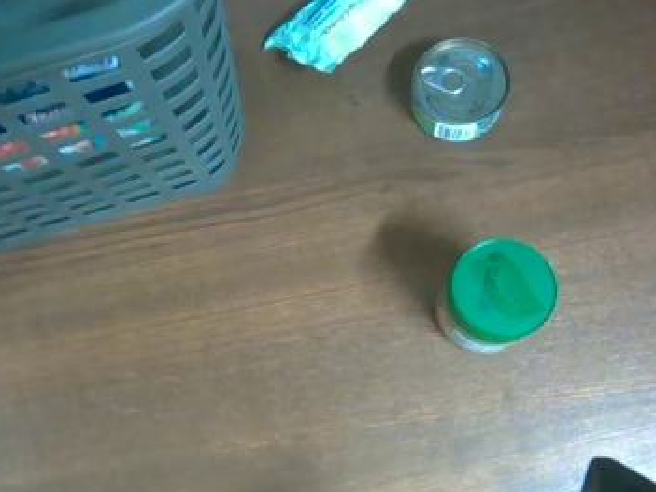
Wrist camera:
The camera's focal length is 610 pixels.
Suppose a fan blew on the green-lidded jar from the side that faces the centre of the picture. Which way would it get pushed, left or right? Right
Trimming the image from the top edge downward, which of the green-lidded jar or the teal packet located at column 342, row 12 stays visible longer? The green-lidded jar
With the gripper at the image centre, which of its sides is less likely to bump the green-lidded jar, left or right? Left
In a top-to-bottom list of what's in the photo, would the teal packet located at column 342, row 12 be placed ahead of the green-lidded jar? Yes
